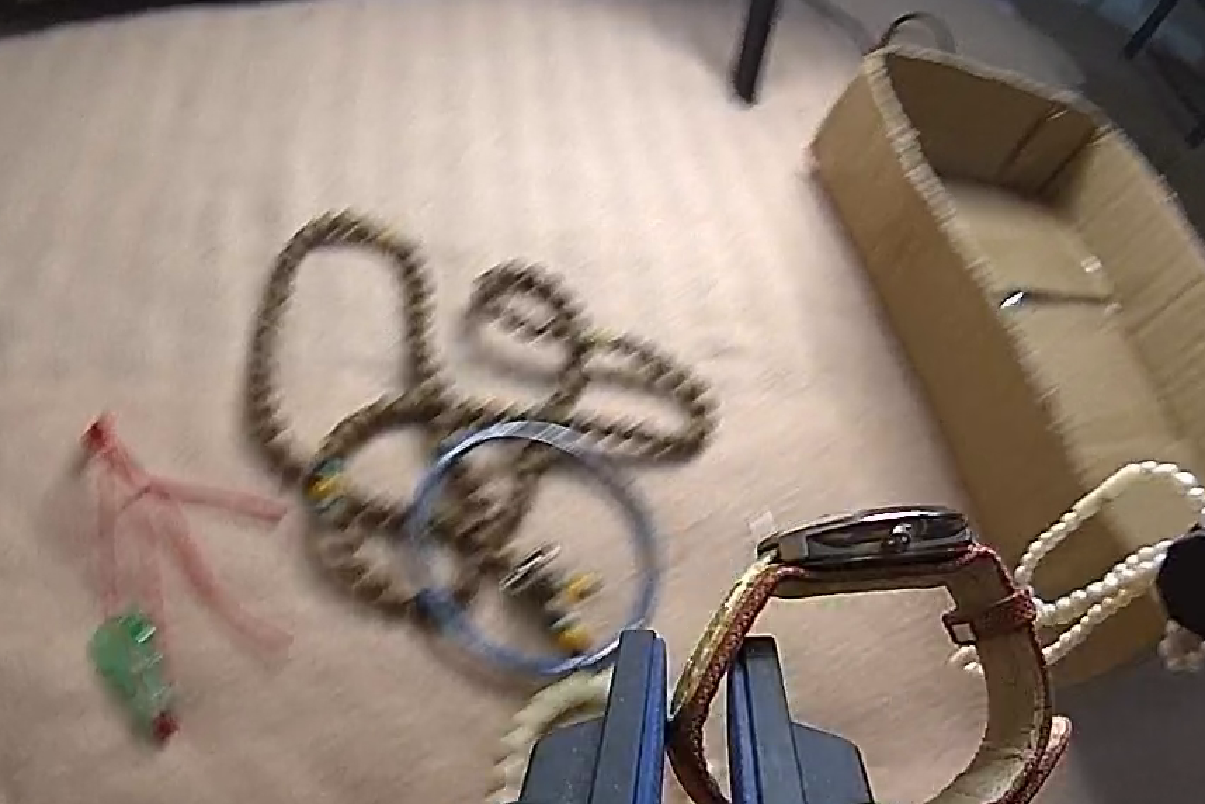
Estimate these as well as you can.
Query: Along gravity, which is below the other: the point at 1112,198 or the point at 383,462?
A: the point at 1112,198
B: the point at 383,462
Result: B
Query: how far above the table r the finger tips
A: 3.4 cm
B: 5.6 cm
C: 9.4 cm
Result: C
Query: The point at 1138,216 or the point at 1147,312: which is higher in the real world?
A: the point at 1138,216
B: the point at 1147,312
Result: A
